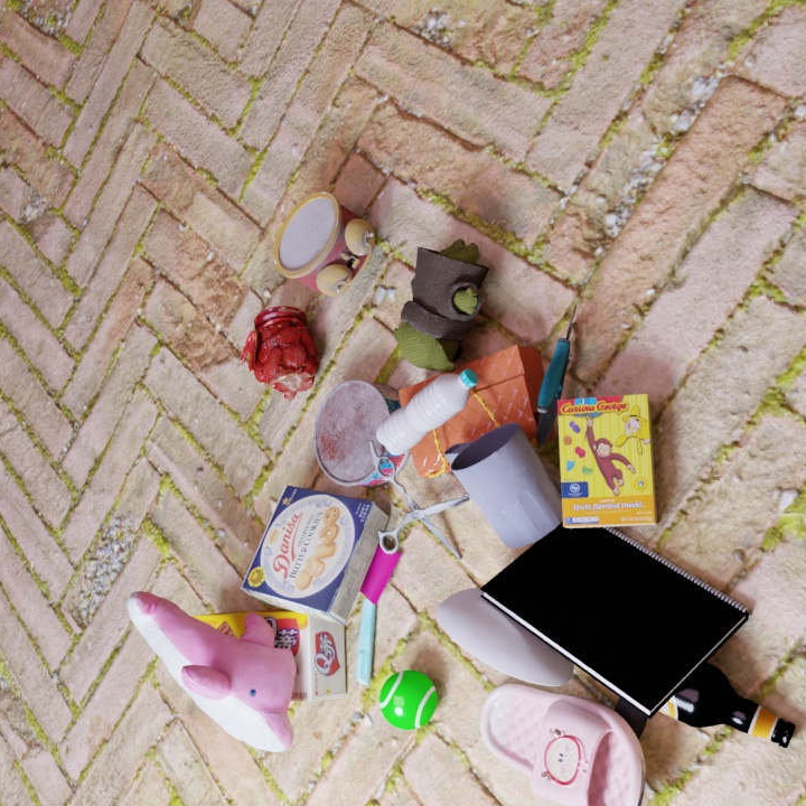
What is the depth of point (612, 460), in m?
1.004
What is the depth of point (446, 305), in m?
1.140
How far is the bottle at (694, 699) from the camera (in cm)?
94.2
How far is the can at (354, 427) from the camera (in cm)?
126.1
